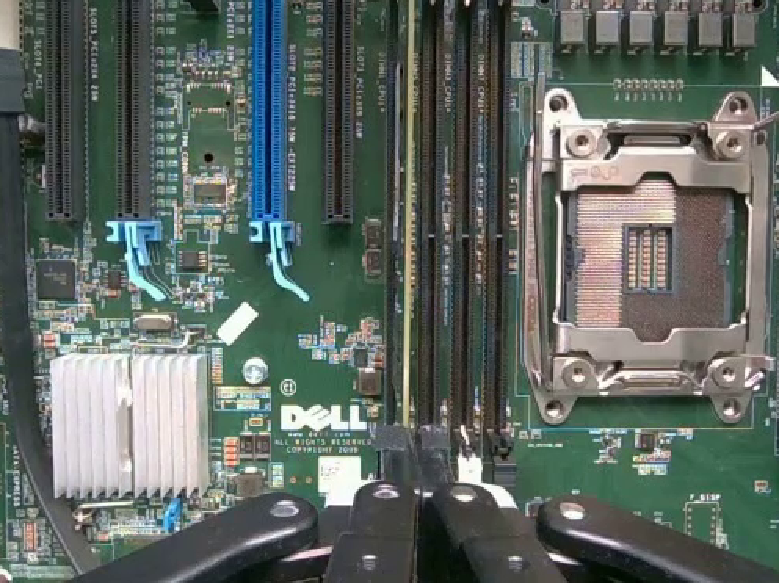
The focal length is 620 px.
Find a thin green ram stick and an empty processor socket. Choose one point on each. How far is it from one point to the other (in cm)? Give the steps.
Thin green ram stick: pixel (411, 185), depth ≈ 18.5 cm
Empty processor socket: pixel (648, 256), depth ≈ 18.9 cm
Gap in the image plane ≈ 7.6 cm
Depth gap = 18.9 − 18.5 = 0.4 cm
Straight-line distance = √(gap in the image plane² + depth gap²) = √(7.6² + 0.4²) = 7.6 cm
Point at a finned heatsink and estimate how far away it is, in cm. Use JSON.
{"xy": [127, 422], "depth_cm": 18.3}
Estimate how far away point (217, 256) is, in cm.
18.9
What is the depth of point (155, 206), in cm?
18.9
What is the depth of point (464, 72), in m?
0.188
